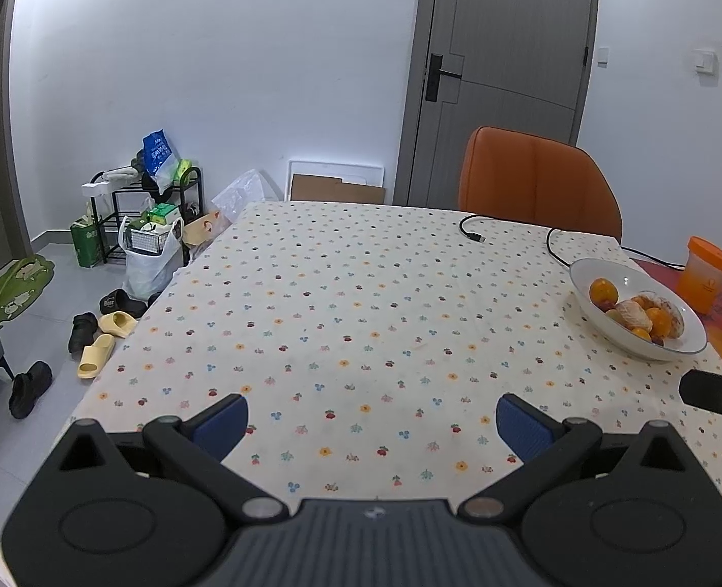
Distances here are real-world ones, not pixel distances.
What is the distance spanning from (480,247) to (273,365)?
356 mm

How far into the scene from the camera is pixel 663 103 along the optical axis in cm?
91.7

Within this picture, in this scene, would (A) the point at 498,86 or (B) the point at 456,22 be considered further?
(A) the point at 498,86

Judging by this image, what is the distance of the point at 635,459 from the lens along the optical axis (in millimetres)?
62

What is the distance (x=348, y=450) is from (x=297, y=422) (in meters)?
0.041

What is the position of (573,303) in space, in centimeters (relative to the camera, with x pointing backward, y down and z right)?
(-41.8, 1.0, 26.2)

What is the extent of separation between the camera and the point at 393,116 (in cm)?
164.4

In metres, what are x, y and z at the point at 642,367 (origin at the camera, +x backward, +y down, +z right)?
(-0.319, 0.077, 0.302)

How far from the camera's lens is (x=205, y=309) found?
34.9 cm

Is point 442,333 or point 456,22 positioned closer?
point 442,333

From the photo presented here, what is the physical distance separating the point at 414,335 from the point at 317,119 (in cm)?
158.9

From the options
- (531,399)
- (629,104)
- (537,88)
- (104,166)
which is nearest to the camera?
(531,399)

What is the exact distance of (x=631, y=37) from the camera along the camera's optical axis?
1012 millimetres

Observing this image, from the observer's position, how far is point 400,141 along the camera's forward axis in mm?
1680

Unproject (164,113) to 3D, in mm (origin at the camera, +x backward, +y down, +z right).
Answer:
(-1612, -934, -1020)

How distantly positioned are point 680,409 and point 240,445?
0.397 meters

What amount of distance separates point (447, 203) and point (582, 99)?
921 mm

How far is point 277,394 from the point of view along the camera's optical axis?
0.881 ft

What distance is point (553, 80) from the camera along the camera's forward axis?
1.456 meters

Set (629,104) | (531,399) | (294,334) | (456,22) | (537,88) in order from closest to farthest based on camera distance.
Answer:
1. (531,399)
2. (294,334)
3. (629,104)
4. (456,22)
5. (537,88)

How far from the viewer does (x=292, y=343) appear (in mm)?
319

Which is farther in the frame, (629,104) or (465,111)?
(465,111)

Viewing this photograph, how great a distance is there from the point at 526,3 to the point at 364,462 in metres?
1.973
